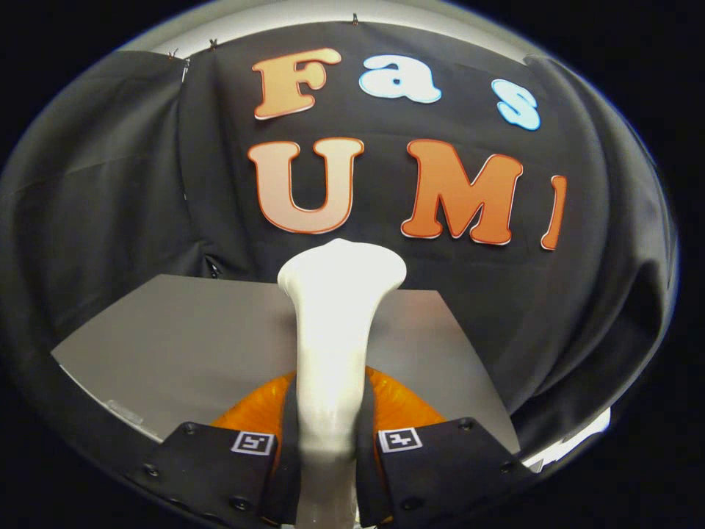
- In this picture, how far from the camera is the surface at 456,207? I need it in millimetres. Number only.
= 598
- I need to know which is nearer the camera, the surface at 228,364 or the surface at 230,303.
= surface at 228,364
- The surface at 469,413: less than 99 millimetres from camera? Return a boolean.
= False
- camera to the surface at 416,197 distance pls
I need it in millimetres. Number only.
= 613
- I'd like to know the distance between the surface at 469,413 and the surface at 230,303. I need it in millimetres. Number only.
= 336
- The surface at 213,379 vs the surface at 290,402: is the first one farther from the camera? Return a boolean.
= True
